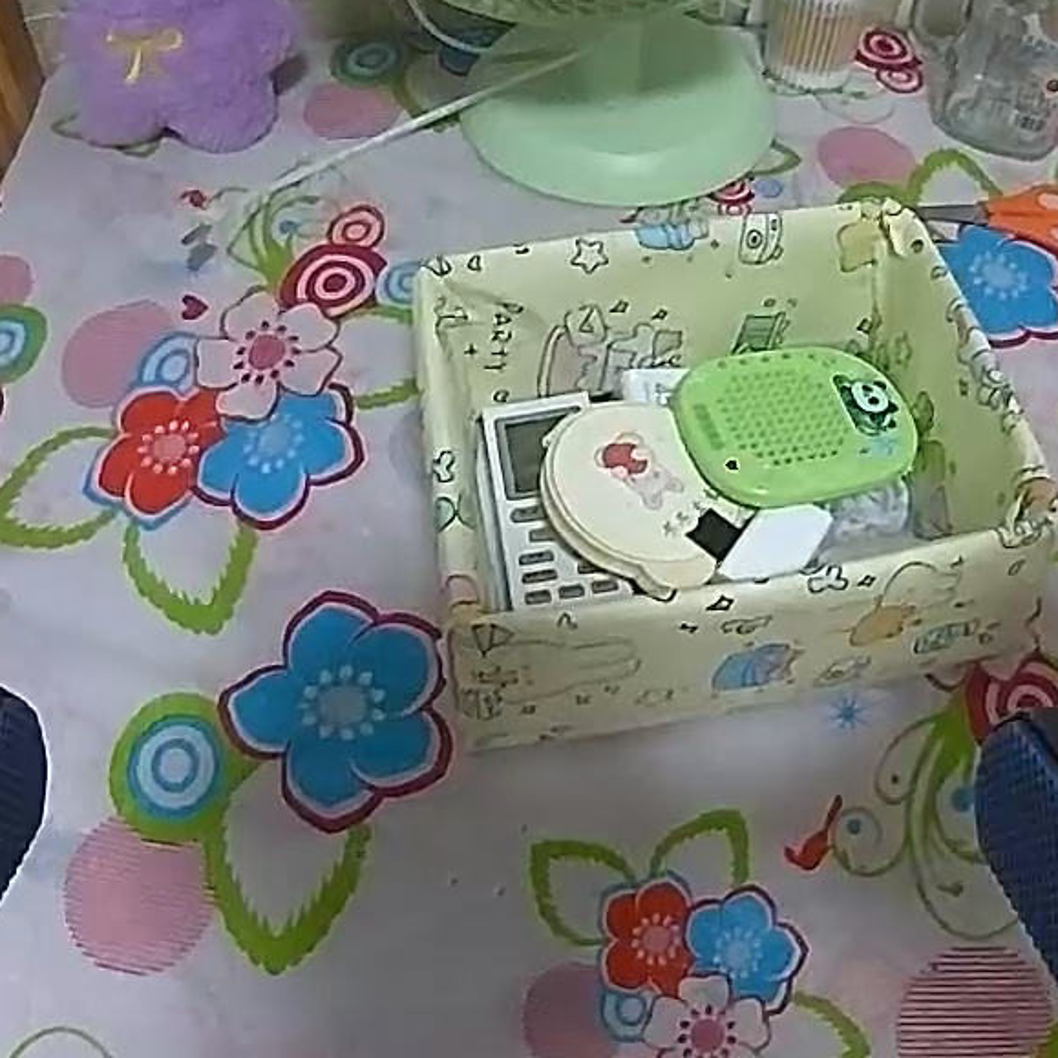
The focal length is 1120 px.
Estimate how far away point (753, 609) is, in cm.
31.9
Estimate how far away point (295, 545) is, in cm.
44.5
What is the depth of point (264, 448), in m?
0.478
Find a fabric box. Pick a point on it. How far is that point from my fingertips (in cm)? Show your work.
Where the fingertips would meet: at (500, 666), depth ≈ 13.1 cm
Fabric box: at (516, 324), depth ≈ 42.9 cm
Ahead = object depth - fingertip depth = 42.9 - 13.1 = 29.8 cm
Right of the fingertips ≈ 0.5 cm
Down from the fingertips ≈ -5.4 cm
Straight-line distance = √(ahead² + right² + down²) = √(29.8² + 0.5² + (-5.4)²) = 30.3 cm
